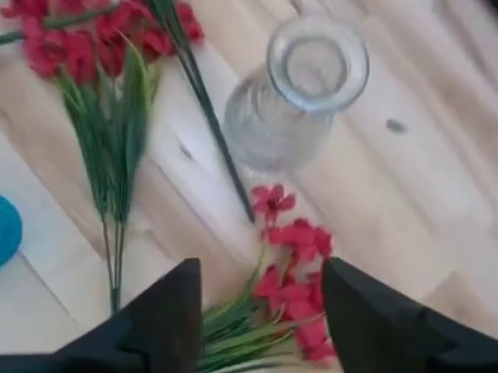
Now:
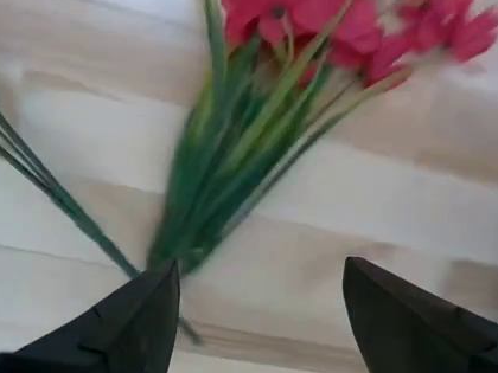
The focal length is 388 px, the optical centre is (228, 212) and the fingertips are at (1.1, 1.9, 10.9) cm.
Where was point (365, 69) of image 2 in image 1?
[308, 350]
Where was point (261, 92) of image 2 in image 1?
[250, 325]
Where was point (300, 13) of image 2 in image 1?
[292, 306]
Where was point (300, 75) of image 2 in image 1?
[275, 332]
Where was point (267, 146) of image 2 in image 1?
[235, 354]
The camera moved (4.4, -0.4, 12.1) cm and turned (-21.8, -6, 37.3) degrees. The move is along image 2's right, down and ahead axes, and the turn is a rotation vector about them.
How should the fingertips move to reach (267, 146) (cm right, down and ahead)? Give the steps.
Match in image 1: (235, 354)
Lens distortion: small
Corrected for the turn = (235, 354) rotated by (21.8, 6, -37.3) degrees = (308, 167)
Shift in x = 308 - 267 = 41 px
Pixels from centre = 308 - 228 = 80 px
Depth = (focal length · move right - pixels from centre · move ahead) / shift = (388 · 4.4 - 80 · 12.1) / 41 = (1707.2 - 968) / 41 = 739.2 / 41 = 18.0 cm
Right of the camera = (x - centre x) · depth / focal length = (267 - 228) · 18.0 / 388 = 1.8 cm
Down from the camera = (y - centre y) · depth / focal length = (146 - 212) · 18.0 / 388 = -3.1 cm
Offset = (right, down, depth) - fingertips = (1.8, -3.1, 18.0) - (1.1, 1.9, 10.9) = (0.7, -5.0, 7.1) cm
Would closing now pinch that exact spot? no
